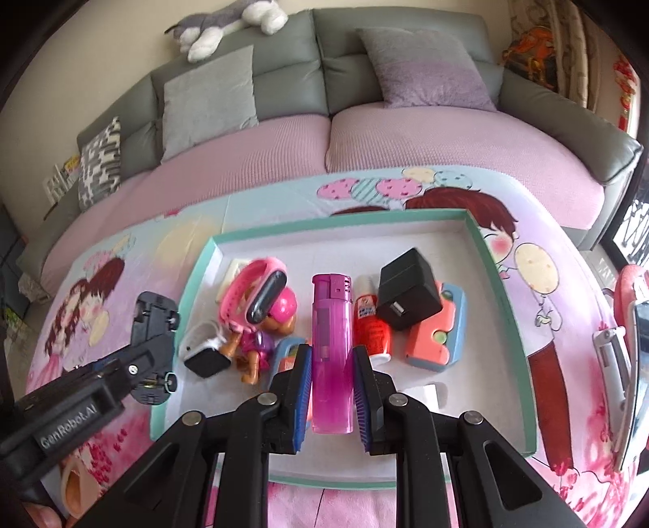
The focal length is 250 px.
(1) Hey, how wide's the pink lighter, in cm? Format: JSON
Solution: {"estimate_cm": 1.8}
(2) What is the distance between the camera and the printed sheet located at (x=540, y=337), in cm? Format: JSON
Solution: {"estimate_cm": 15.3}
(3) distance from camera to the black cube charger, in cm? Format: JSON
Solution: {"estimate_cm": 16.1}
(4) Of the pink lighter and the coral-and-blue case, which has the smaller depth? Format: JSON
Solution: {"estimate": "pink lighter"}
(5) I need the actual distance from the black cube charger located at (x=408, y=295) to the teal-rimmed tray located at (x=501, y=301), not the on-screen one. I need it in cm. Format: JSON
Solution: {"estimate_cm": 8.8}
